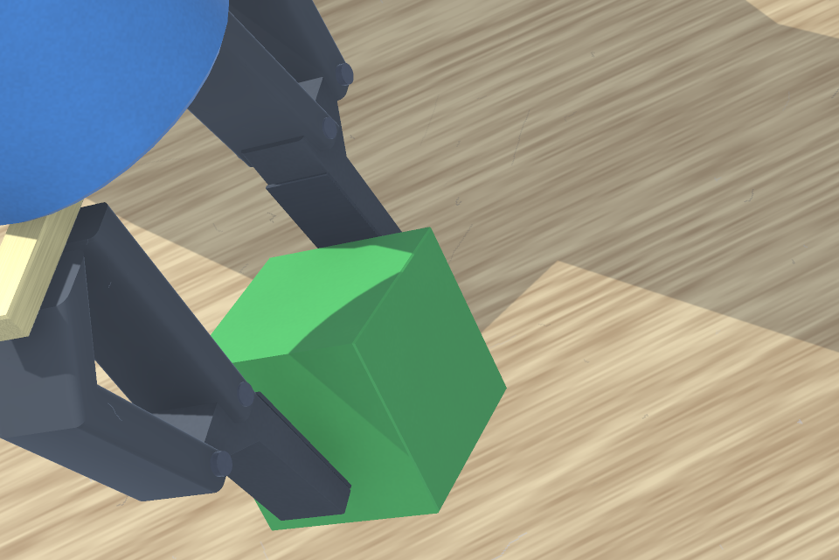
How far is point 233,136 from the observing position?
39.5 centimetres

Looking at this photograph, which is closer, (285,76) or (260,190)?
(285,76)

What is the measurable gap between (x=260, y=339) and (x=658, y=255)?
0.536 feet

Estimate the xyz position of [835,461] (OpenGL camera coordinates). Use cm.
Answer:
(10.5, -4.6, -49.3)

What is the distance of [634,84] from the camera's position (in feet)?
1.788

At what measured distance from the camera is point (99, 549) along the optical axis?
0.486m

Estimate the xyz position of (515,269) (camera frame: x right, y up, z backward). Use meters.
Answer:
(0.026, 0.003, -0.519)

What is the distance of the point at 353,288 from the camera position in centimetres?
39.2

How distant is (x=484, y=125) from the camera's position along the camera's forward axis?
540 millimetres

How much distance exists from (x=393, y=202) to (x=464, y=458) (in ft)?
0.470

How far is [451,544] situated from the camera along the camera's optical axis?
0.485 metres

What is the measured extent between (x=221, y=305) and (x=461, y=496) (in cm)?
8.3

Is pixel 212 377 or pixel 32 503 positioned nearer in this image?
pixel 212 377

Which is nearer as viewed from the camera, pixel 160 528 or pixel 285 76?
pixel 285 76

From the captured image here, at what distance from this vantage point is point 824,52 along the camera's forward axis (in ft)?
1.799

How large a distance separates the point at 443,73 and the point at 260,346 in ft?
0.591

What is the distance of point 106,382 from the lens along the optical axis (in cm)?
50.7

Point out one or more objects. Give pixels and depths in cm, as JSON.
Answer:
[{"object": "block", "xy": [369, 367], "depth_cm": 37.4}]
